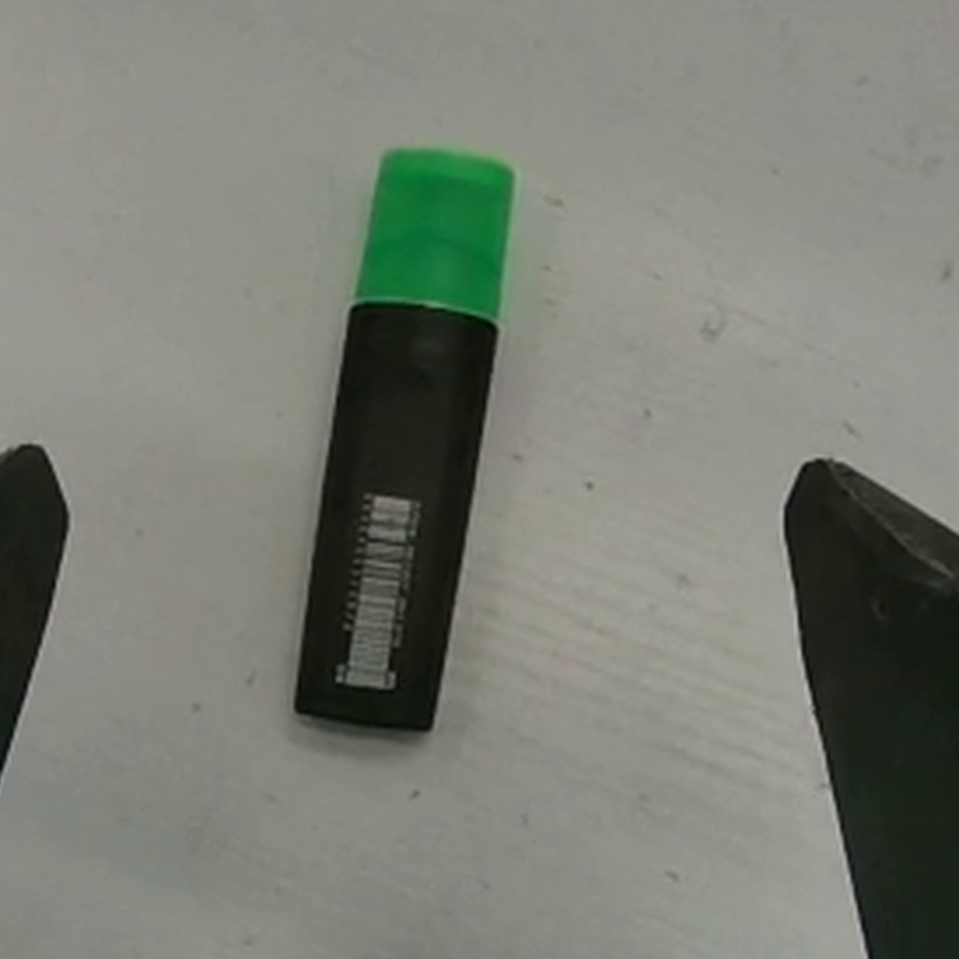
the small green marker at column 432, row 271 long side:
10.4 centimetres
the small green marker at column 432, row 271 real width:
2.5 centimetres
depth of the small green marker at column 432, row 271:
24.8 centimetres
